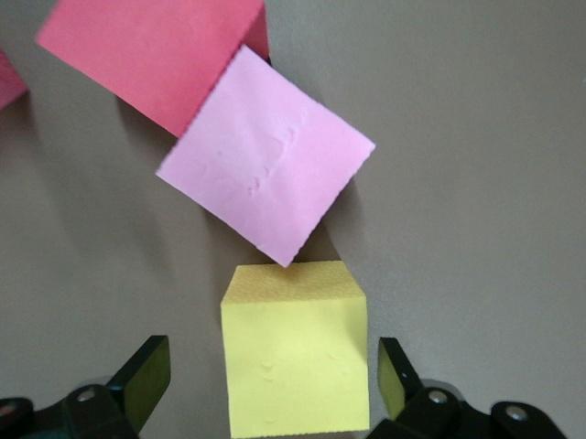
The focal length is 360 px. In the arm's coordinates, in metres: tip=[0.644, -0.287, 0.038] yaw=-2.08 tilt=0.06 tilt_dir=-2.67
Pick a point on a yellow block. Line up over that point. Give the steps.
Yellow block: at (294, 320)
Going straight down, the gripper lands at: (273, 357)
Offset right in the image ≈ 0.010 m
Offset up in the image ≈ 0.024 m
Image right, in the arm's axes = (cos(yaw), sin(yaw)) = (cos(-2.08), sin(-2.08)) = (-0.487, -0.873)
Image up, in the arm's axes = (-sin(yaw), cos(yaw)) = (0.873, -0.487)
Move = offset right * image right + offset up * image up = 0.010 * (-0.487, -0.873) + 0.024 * (0.873, -0.487) = (0.016, -0.020) m
Goal = tip + move = (0.644, -0.287) + (0.016, -0.020) = (0.660, -0.307) m
Distance to move = sqrt(0.016^2 + (-0.020)^2) = 0.026 m
Lined up already (within 0.02 m)? 0.026 >= 0.02, so no
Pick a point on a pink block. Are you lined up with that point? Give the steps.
Pink block: at (265, 157)
Going straight down, the gripper lands at: (273, 357)
Offset right in the image ≈ -0.001 m
Offset up in the image ≈ 0.090 m
Image right, in the arm's axes = (cos(yaw), sin(yaw)) = (cos(-2.08), sin(-2.08)) = (-0.487, -0.873)
Image up, in the arm's axes = (-sin(yaw), cos(yaw)) = (0.873, -0.487)
Move = offset right * image right + offset up * image up = -0.001 * (-0.487, -0.873) + 0.090 * (0.873, -0.487) = (0.079, -0.043) m
Goal = tip + move = (0.644, -0.287) + (0.079, -0.043) = (0.723, -0.330) m
Distance to move = sqrt(0.079^2 + (-0.043)^2) = 0.090 m
Lined up (within 0.02 m)? 0.090 >= 0.02, so no
